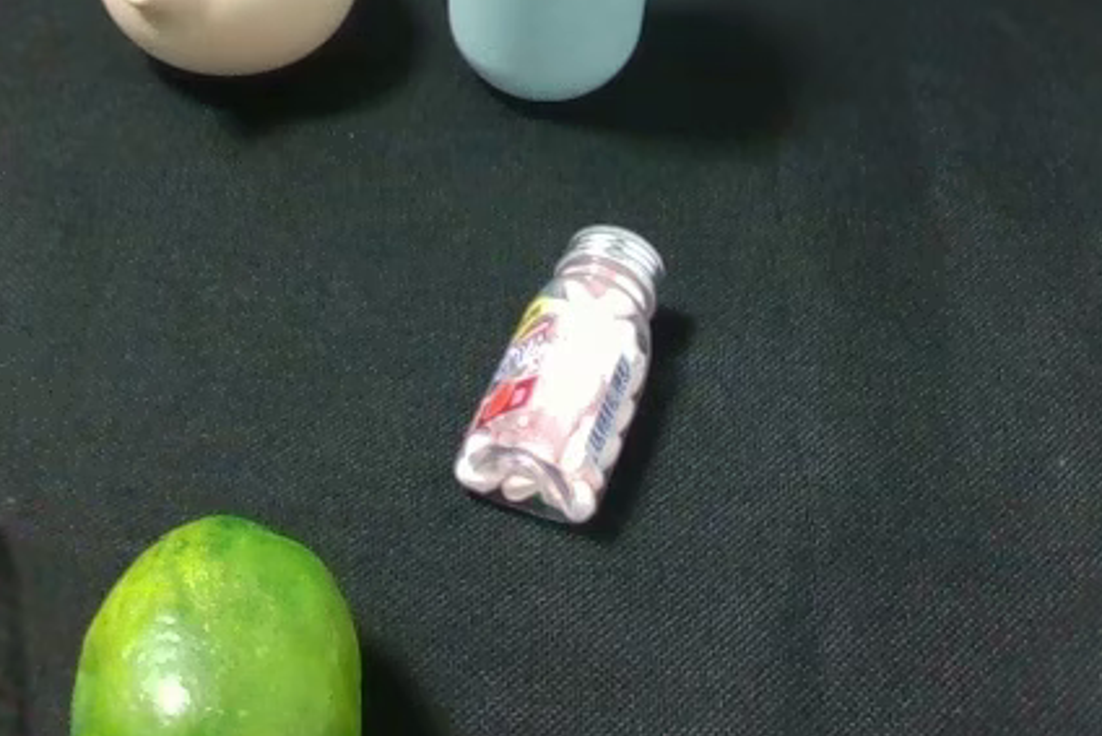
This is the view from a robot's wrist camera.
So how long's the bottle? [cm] Around 8.7 centimetres, longest side.
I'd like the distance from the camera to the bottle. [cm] Estimated at 41.1 centimetres.
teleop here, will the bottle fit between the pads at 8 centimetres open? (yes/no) Yes.
